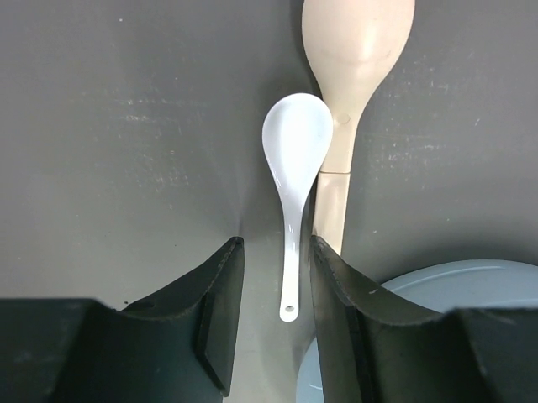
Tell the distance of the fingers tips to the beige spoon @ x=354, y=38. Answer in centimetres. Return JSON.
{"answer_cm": 8.9}

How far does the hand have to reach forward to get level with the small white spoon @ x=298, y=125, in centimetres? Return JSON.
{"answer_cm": 1.5}

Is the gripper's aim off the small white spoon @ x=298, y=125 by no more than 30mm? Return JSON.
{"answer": false}

